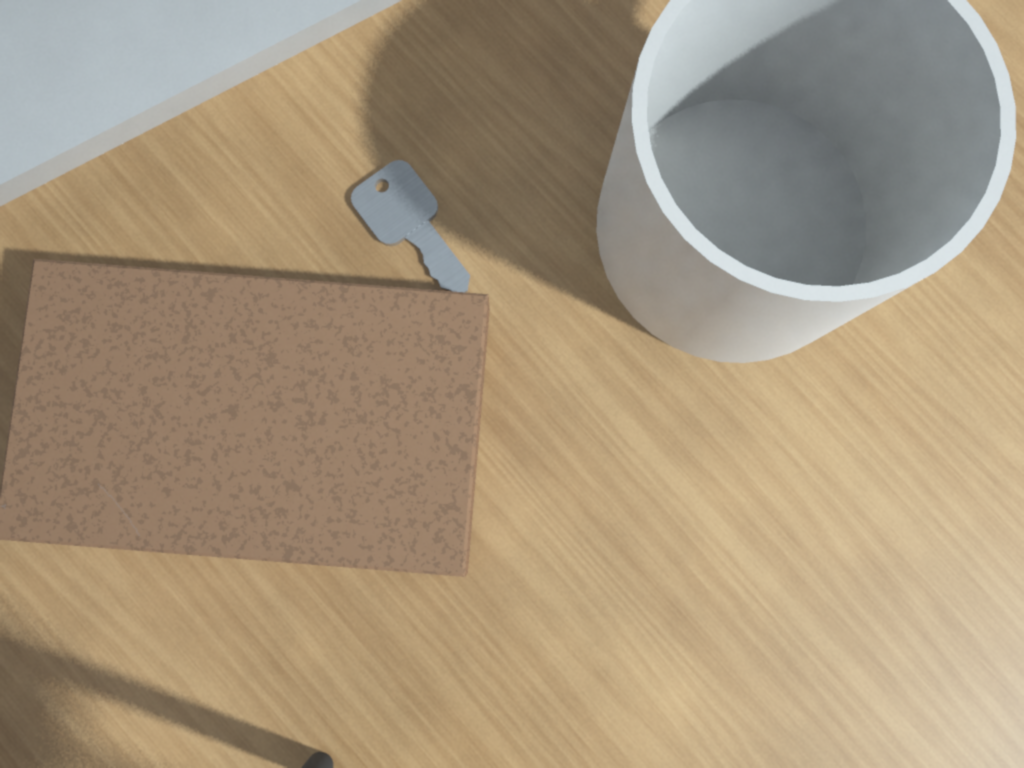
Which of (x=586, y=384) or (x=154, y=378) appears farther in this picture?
(x=586, y=384)

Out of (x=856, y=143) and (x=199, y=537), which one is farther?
(x=856, y=143)

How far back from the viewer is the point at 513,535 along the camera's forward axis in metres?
0.27

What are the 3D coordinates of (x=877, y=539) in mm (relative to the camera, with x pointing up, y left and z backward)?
(-42, -98, -268)

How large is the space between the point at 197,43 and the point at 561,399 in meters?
0.14

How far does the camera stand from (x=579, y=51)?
0.28 m

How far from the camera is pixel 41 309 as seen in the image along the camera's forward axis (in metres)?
0.25

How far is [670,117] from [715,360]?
69 millimetres

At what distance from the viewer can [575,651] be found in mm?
264

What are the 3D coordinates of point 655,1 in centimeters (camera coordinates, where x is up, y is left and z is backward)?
(11.0, -4.1, -28.7)

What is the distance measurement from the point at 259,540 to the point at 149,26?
0.474ft

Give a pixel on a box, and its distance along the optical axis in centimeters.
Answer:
[246, 418], 25.1 centimeters

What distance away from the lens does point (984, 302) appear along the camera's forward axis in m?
0.28

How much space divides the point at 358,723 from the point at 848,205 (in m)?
0.19

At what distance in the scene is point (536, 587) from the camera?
26.6 centimetres

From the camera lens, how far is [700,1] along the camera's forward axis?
21.0cm

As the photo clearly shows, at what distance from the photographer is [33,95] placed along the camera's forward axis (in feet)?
0.89

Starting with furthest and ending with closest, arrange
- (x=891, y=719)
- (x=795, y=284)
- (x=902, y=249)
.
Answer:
(x=891, y=719) > (x=902, y=249) > (x=795, y=284)
